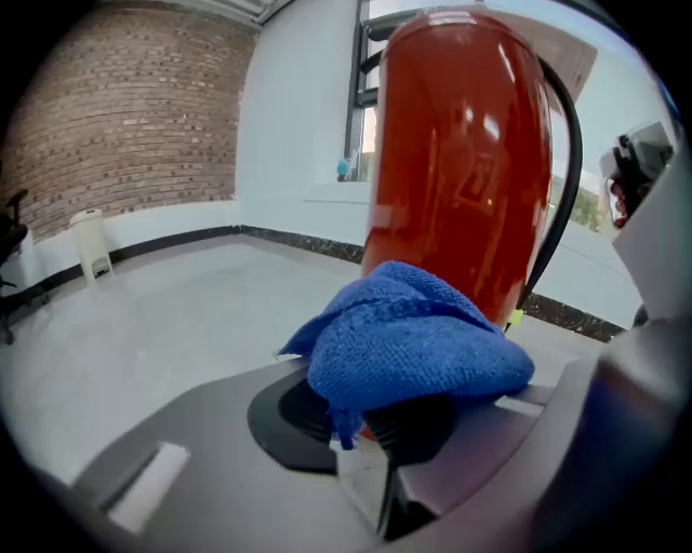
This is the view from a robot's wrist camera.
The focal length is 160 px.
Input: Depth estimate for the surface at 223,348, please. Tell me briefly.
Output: Looks like 27.6cm.
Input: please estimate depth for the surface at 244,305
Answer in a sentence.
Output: The surface at 244,305 sits about 42.3cm away.
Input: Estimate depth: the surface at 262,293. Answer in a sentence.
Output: The depth is 49.0cm.
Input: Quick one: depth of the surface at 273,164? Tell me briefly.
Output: 96.3cm, roughly.
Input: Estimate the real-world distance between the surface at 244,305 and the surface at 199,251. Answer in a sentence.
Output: They're about 86.7cm apart.
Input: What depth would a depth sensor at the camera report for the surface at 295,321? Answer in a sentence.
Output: The camera is 38.7cm from the surface at 295,321.
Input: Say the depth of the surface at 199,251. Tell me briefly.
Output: 88.5cm, roughly.
